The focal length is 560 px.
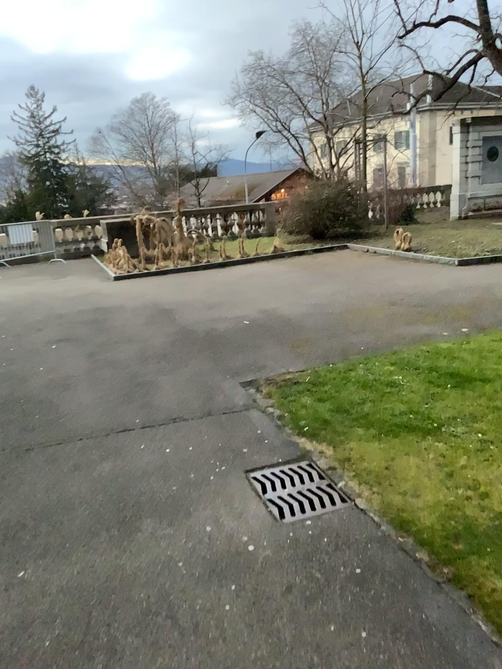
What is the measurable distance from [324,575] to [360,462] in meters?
0.91

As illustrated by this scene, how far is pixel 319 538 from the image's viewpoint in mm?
2420

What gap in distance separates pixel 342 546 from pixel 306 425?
1237 millimetres

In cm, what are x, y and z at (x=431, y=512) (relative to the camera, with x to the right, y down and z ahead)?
(82, 83, 250)

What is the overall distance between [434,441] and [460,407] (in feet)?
1.68

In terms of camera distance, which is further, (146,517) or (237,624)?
(146,517)

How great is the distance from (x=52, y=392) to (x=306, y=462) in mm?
2293

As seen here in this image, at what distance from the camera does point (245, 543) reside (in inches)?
95.7

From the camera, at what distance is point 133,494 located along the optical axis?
9.44 feet

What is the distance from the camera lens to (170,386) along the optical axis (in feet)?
14.5

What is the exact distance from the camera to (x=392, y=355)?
184 inches

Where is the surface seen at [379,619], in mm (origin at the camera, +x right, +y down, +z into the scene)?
(454, 1027, 1955)

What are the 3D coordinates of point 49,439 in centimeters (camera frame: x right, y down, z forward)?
(-129, 72, 357)

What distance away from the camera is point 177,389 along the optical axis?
4.36 m

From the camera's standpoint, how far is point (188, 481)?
2.99 m

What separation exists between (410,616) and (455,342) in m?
3.29

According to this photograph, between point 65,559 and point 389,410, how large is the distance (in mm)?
2135

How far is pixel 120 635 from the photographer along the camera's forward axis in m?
1.97

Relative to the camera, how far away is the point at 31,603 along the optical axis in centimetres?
214
